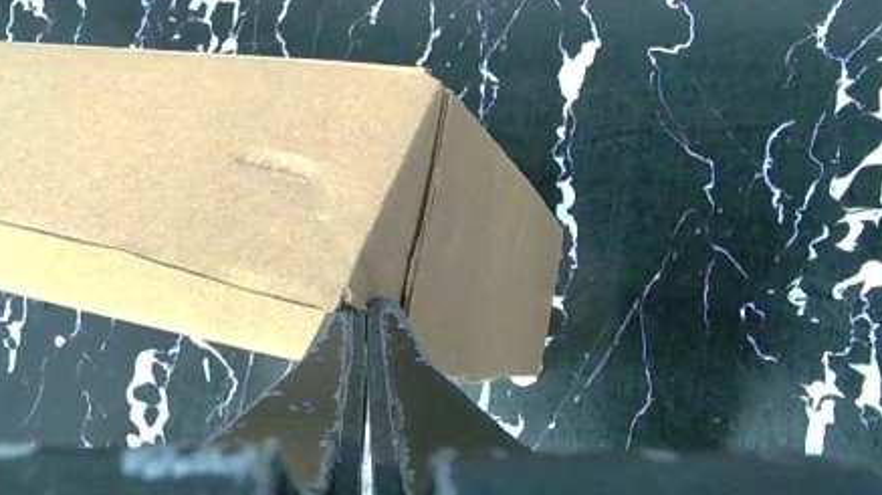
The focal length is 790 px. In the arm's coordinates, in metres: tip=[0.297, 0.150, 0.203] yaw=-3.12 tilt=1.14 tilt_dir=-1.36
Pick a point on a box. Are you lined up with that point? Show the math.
Box: pixel (216, 199)
Spot straight below the gripper: (492, 346)
Offset right in the image ≈ -0.024 m
Offset up in the image ≈ 0.021 m
Image right, in the arm's axes = (cos(yaw), sin(yaw)) = (cos(-3.12), sin(-3.12)) = (-1.000, -0.022)
Image up, in the arm's axes = (-sin(yaw), cos(yaw)) = (0.022, -1.000)
Move = offset right * image right + offset up * image up = -0.024 * (-1.000, -0.022) + 0.021 * (0.022, -1.000) = (0.024, -0.020) m
Goal = tip + move = (0.297, 0.150) + (0.024, -0.020) = (0.321, 0.130) m
Length of the move = sqrt(0.024^2 + (-0.020)^2) = 0.031 m
Lined up (within 0.02 m)? 0.031 >= 0.02, so no
